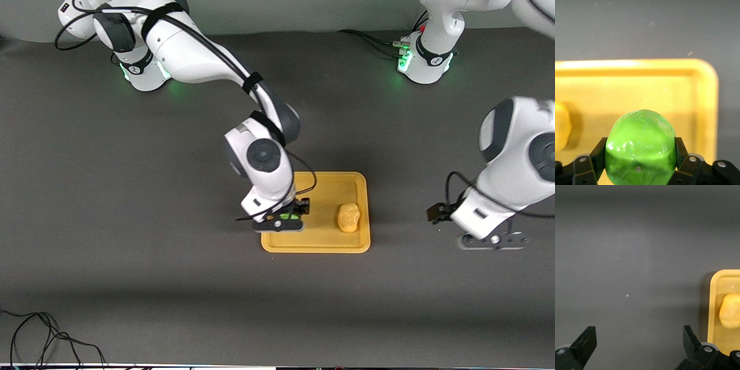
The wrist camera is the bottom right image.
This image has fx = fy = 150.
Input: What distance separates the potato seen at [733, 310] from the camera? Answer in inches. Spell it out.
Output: Fourteen inches
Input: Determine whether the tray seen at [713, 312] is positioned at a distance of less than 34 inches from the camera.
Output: Yes
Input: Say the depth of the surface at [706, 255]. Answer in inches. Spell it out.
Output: Sixteen inches
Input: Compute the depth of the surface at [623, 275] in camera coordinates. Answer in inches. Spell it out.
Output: Seventeen inches
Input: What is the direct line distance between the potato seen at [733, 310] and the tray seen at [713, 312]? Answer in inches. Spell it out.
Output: Two inches
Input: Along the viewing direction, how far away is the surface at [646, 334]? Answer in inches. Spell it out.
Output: Seventeen inches
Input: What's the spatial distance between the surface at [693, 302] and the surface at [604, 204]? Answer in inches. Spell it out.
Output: Fourteen inches
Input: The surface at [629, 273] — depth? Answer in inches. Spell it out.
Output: Seventeen inches
